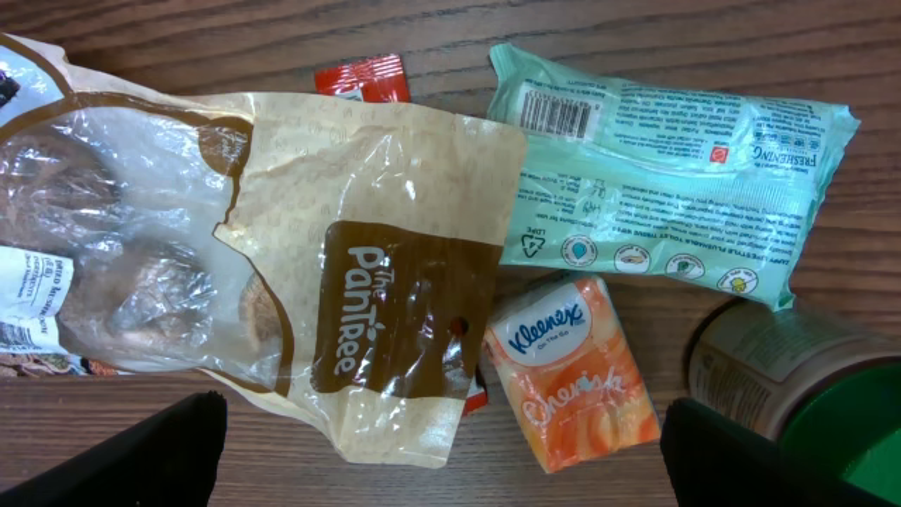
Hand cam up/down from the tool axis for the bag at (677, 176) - Up.
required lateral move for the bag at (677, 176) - Right.
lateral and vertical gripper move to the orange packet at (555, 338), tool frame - Right 4.1 cm, down 3.1 cm.
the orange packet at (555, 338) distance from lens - 17.4 cm.
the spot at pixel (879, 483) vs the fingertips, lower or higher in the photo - Lower.
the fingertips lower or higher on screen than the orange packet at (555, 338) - Lower.
